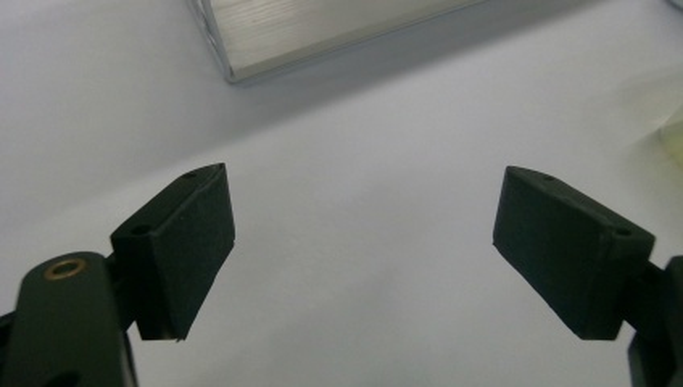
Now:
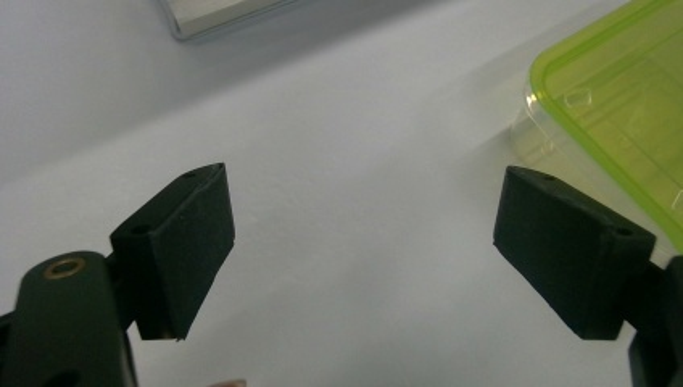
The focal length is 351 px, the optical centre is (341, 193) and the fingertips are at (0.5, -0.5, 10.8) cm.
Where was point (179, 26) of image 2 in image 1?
[233, 71]
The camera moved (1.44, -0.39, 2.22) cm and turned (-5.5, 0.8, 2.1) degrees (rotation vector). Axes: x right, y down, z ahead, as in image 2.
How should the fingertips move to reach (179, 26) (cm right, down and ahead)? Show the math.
In image 1: (233, 71)
Lens distortion: small
Corrected for the turn = (233, 71) rotated by (5.5, -0.8, -2.1) degrees = (218, 36)
Shift in x = 218 − 179 = 39 px
Pixels from centre = 218 − 341 = -123 px
Depth = (focal length × move right − pixels from centre × move ahead) / shift = (351 × 1.44 − (-123) × 2.22) / 39 = (505.44 − (-273.06)) / 39 = 778.5 / 39 = 20.0 cm
Right of the camera ≈ -9.3 cm
Down from the camera ≈ -9.6 cm
Offset = (right, down, depth) − fingertips = (-9.3, -9.6, 20.0) − (0.5, -0.5, 10.8) = (-9.8, -9.1, 9.2) cm
If I closed now, would that point be between the fingertips? no
